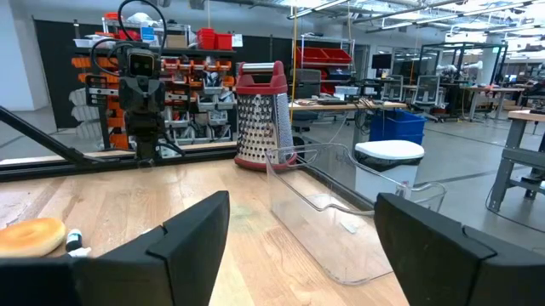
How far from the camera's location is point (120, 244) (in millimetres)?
394

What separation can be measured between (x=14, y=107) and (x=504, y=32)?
28.907 feet

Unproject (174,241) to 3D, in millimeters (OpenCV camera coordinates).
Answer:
(-24, 21, 65)

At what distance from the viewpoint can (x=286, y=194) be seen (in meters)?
0.43

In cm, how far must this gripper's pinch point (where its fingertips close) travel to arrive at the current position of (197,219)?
4.5

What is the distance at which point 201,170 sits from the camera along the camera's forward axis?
2.243 ft

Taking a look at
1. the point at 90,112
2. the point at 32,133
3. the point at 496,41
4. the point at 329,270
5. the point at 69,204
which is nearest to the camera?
the point at 329,270

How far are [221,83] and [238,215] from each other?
192.5 centimetres

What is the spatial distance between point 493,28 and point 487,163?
12.185 ft

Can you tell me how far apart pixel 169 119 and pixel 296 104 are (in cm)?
115.0

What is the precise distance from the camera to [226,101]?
2260 mm

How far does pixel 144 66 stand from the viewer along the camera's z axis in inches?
21.06

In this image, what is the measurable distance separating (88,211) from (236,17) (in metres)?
4.94

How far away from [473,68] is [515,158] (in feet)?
14.27

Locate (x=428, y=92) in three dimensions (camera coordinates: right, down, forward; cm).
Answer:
(315.4, -127.6, 557.1)

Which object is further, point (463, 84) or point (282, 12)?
point (463, 84)

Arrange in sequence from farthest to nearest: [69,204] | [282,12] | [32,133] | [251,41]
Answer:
[282,12] > [251,41] > [32,133] > [69,204]

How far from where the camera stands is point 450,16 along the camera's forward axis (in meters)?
5.19

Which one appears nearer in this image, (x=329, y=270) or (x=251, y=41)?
(x=329, y=270)

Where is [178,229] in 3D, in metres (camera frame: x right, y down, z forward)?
(-0.025, 0.020, 0.071)

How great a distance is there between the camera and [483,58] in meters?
5.46

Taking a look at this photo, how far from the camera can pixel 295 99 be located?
3023 millimetres

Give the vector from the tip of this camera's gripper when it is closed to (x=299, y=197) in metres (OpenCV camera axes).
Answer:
(0.024, 0.040, 0.269)

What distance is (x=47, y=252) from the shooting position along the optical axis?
1.187ft

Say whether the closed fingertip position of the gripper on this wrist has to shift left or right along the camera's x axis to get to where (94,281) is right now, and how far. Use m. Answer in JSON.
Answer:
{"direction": "left", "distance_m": 0.036}

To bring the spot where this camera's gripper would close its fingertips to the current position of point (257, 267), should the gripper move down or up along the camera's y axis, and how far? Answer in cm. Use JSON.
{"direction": "down", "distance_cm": 12.8}

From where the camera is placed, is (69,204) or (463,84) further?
(463,84)
